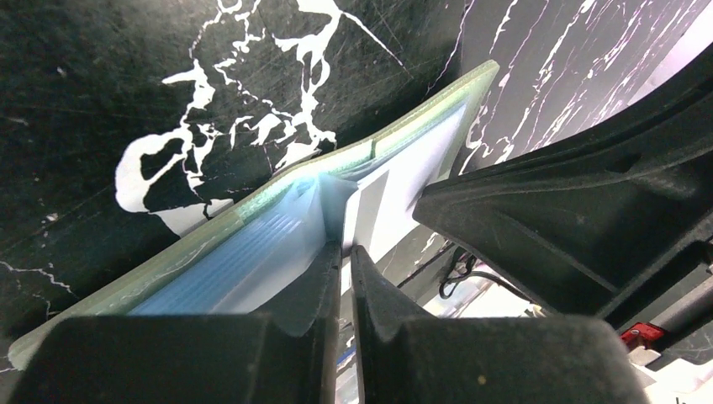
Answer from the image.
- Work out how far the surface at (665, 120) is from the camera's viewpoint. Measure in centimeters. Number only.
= 10.9
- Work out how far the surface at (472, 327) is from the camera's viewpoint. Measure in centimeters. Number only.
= 3.3
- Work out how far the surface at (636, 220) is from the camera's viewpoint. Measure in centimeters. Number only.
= 12.0
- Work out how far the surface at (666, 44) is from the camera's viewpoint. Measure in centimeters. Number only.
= 36.7
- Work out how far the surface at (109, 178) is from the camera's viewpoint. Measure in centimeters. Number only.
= 7.0
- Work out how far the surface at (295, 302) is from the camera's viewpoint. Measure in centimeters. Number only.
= 8.4
